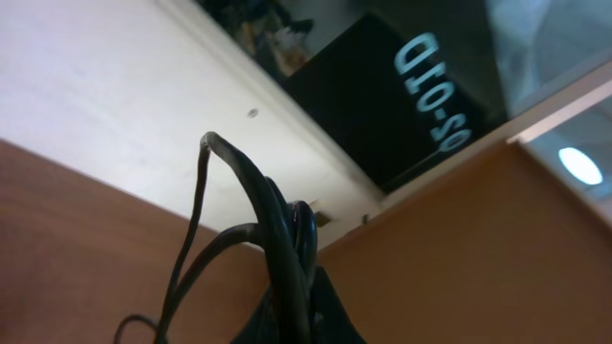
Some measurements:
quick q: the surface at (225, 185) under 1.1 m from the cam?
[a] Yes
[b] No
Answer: [a] Yes
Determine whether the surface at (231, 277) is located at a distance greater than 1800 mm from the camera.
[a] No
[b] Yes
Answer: [a] No
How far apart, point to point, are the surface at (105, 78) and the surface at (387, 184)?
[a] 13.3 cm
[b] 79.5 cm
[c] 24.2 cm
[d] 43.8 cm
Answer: [b] 79.5 cm
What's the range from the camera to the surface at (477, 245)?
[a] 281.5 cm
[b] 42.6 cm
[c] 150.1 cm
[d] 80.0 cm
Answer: [d] 80.0 cm
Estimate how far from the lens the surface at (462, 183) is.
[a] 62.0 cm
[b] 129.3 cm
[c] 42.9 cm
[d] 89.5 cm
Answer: [d] 89.5 cm
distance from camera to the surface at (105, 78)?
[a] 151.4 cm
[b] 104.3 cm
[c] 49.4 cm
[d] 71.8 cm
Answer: [c] 49.4 cm
